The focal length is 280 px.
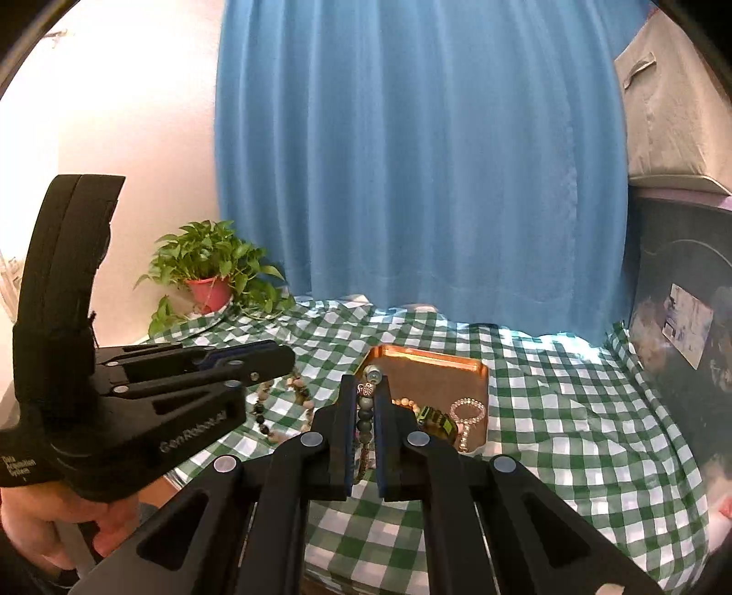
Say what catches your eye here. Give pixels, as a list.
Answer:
- grey-bead strand [366,414]

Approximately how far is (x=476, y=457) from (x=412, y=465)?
0.351m

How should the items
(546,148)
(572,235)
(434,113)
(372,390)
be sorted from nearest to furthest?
(372,390) → (546,148) → (572,235) → (434,113)

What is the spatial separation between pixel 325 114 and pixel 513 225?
56.5 cm

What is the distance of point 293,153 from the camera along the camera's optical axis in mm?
709

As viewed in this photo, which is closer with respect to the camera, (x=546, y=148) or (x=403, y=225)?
(x=546, y=148)

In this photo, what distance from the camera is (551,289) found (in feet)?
1.817

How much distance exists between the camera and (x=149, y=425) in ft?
0.200

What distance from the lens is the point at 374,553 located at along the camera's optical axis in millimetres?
225

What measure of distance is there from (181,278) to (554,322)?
3.411ft

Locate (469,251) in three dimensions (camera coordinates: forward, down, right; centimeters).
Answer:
(61.1, -13.8, 24.1)

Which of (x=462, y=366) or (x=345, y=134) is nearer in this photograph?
(x=462, y=366)

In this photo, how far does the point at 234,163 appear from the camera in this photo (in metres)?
0.805

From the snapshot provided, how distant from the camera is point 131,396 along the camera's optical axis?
7.7 centimetres

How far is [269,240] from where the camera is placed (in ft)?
2.833

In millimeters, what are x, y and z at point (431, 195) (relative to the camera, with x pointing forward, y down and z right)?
(659, -294, 168)

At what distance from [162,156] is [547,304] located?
119.0cm

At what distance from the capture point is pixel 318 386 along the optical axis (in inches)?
19.93
